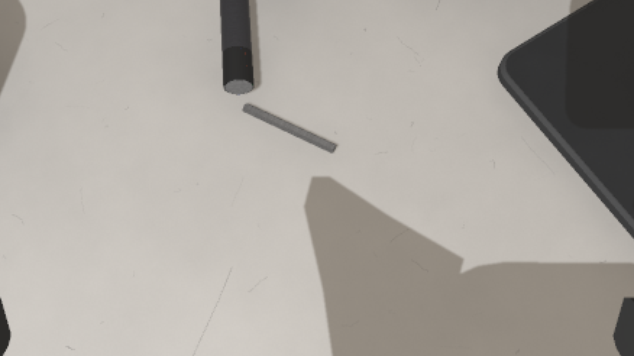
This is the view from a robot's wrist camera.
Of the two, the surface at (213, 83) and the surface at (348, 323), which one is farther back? surface at (213, 83)
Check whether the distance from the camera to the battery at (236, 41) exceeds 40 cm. No.
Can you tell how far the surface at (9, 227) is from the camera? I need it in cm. 27
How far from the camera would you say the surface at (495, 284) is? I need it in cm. 26
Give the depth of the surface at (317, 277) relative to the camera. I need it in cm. 26
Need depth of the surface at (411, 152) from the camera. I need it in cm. 28
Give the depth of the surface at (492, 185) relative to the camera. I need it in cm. 27
